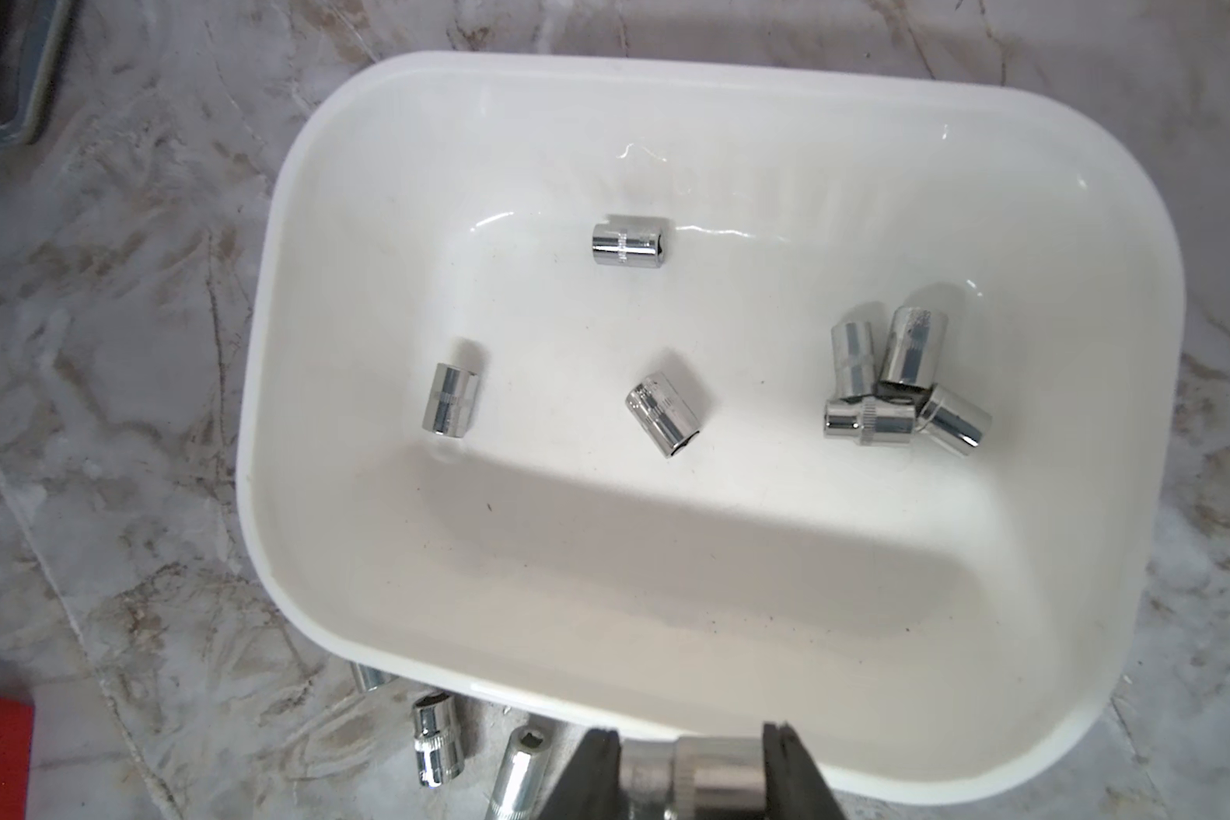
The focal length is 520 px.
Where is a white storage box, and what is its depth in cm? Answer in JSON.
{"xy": [1088, 703], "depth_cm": 12.4}
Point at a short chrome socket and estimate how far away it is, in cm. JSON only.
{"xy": [716, 789], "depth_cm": 7.8}
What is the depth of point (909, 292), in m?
0.19
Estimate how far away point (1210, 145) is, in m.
0.18
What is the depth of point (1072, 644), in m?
0.13
